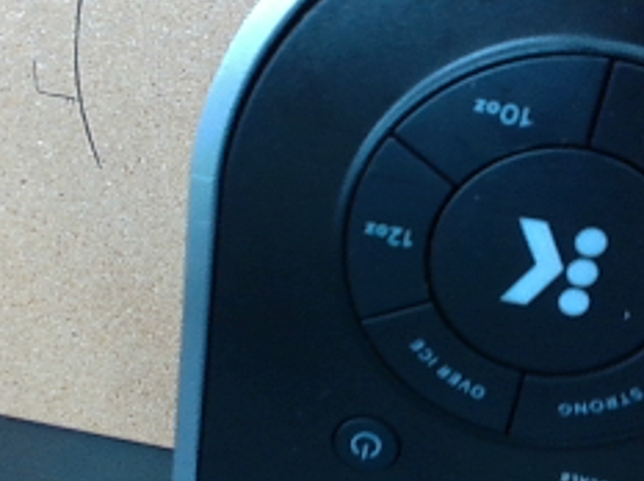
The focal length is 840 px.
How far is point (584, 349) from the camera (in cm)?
13.7
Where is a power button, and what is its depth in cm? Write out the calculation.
Position in the image: (366, 443)
Edge pixels: (335, 443), (396, 443)
Apparent size = 396 - 335 = 61 px
True size ≈ 1.1 cm
Distance from the camera = focal length * true size / apparent size = 840 * 1.1 / 61 = 15.1 cm
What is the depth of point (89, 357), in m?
0.55
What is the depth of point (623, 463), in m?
0.14
